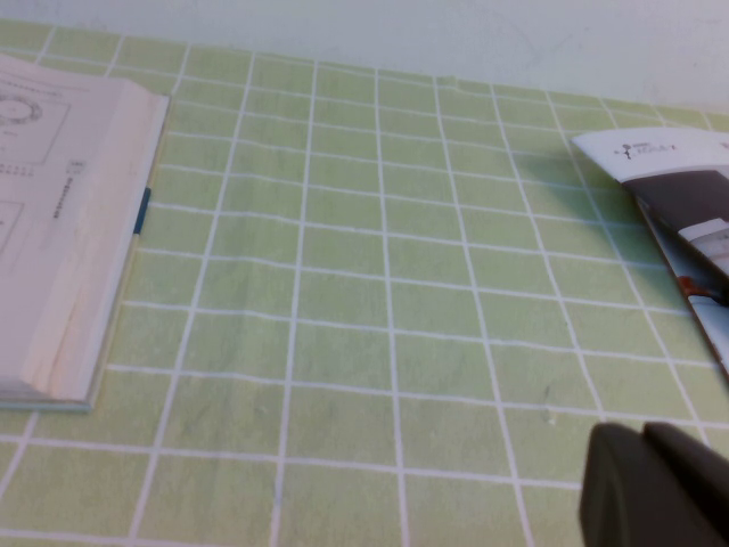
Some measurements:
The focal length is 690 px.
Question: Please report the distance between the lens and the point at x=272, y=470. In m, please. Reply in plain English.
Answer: The range from the camera to the point at x=272, y=470 is 0.285m.

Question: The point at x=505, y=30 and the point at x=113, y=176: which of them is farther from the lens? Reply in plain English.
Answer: From the camera's viewpoint, the farther of the point at x=505, y=30 and the point at x=113, y=176 is the point at x=505, y=30.

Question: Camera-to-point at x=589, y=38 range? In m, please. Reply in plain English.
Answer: The depth of the point at x=589, y=38 is 0.575m.

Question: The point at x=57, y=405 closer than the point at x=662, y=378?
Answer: Yes.

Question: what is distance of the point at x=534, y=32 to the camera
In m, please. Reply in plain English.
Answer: The point at x=534, y=32 sits 0.567m from the camera.

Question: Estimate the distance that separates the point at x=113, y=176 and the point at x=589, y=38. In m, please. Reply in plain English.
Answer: The segment joining the point at x=113, y=176 and the point at x=589, y=38 has a length of 0.402m.

